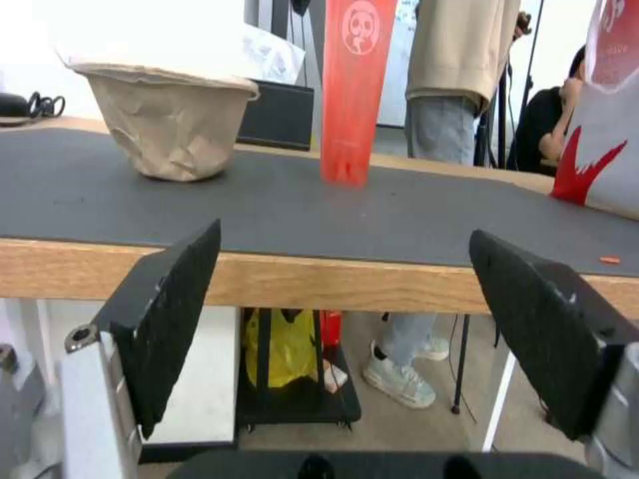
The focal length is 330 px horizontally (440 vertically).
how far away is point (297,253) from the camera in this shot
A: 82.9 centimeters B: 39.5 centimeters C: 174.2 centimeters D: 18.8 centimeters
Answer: D
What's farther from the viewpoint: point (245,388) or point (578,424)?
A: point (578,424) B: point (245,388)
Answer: B
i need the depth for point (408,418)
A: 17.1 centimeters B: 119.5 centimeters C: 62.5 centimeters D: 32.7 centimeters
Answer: B
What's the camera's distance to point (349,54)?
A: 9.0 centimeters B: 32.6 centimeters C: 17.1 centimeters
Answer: B
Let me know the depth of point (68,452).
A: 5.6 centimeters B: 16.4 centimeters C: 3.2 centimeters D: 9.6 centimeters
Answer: A
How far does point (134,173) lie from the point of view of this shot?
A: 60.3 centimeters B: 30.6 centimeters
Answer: B
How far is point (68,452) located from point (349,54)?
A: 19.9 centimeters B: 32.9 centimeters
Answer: B
